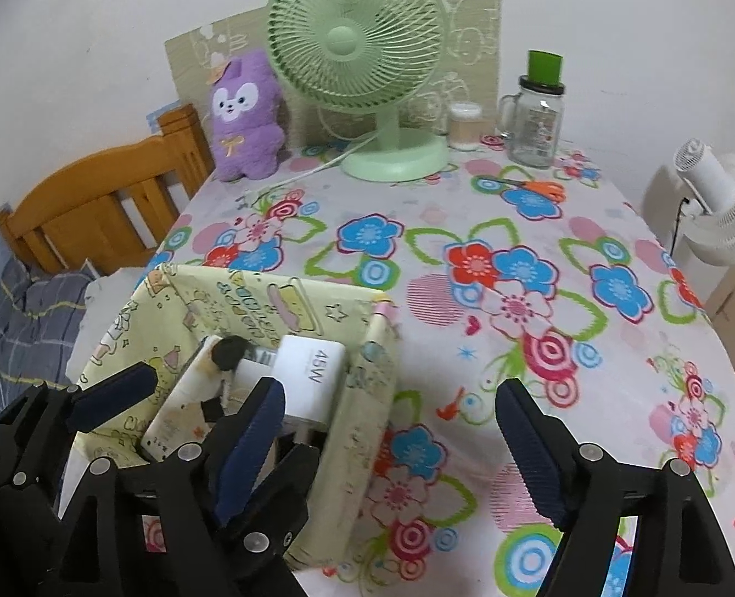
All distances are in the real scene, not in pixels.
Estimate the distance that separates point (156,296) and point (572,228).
Somewhere around 44.5 centimetres.
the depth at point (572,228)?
Estimated at 35.2 centimetres.
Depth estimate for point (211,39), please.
Roughly 41.5 centimetres.
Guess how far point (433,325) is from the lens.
The camera is 28.7 centimetres from point (433,325).
